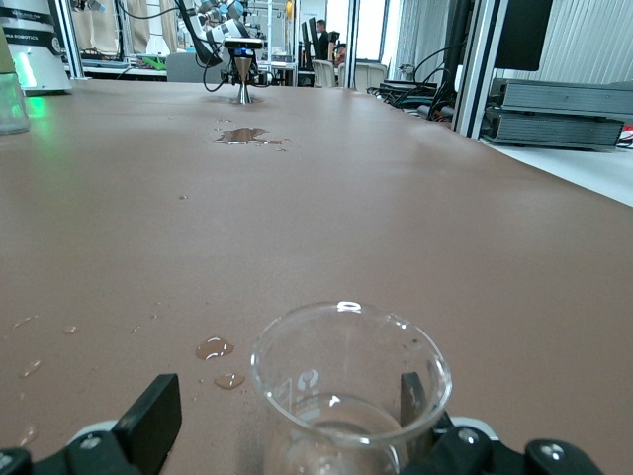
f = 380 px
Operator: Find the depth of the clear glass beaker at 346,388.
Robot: I'd estimate 6.8 inches.
